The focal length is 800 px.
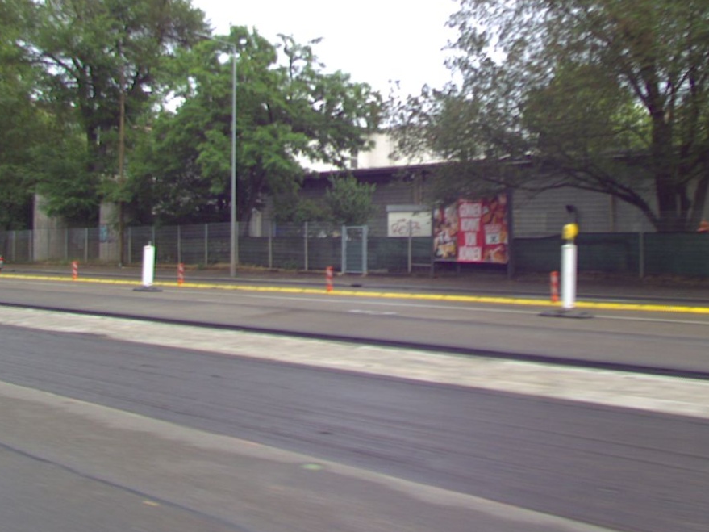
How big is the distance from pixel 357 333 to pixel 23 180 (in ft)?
173

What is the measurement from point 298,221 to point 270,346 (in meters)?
25.9

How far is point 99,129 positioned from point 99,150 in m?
1.32

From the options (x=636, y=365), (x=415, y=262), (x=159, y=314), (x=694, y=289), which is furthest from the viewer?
(x=415, y=262)

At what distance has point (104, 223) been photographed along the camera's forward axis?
168 feet

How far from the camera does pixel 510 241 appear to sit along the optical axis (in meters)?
30.0

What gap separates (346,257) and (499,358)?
86.0ft

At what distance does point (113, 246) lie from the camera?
166ft

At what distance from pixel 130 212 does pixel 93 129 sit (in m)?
7.42

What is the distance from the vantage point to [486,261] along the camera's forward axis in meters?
30.7

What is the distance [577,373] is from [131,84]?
5063 cm

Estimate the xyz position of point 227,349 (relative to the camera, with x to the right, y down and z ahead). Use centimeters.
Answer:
(-186, 119, 1200)

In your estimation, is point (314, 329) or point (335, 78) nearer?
point (314, 329)

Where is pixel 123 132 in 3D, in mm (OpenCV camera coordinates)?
(-13744, -7702, 47823)

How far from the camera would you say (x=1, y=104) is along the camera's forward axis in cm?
6135

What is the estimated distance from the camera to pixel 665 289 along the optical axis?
85.2 ft

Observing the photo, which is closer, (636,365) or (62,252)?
(636,365)

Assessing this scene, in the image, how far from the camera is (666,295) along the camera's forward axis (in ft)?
77.3

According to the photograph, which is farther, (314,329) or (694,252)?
(694,252)

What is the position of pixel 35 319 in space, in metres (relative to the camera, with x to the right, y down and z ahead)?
(-6.77, 1.10, 17.23)

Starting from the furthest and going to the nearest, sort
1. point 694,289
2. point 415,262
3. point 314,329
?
1. point 415,262
2. point 694,289
3. point 314,329

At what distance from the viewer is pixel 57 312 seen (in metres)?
18.0

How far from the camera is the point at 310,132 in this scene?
41.7 m
